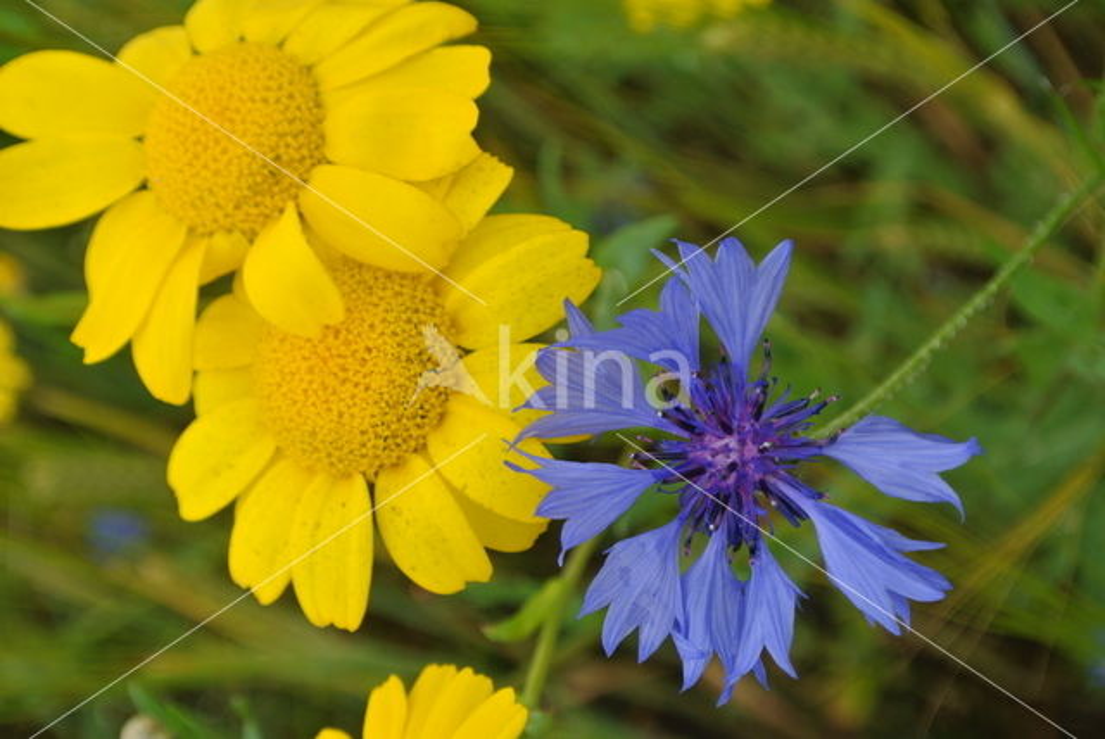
the blue cornflower at (722,473) depth (cm)	15.3
the spot at pixel (753,19) or the yellow disc floret at (358,375) in front	yellow disc floret at (358,375)
the blue cornflower at (722,473) → the yellow petal at (125,271) length (cm)	5.8
nearer the camera, the yellow petal at (125,271) or the spot at pixel (1098,454)	yellow petal at (125,271)
Euclidean distance the yellow disc floret at (358,375) to the spot at pixel (467,430) (cm)	1.1
the spot at pixel (467,430) camera depth (cm)	16.3
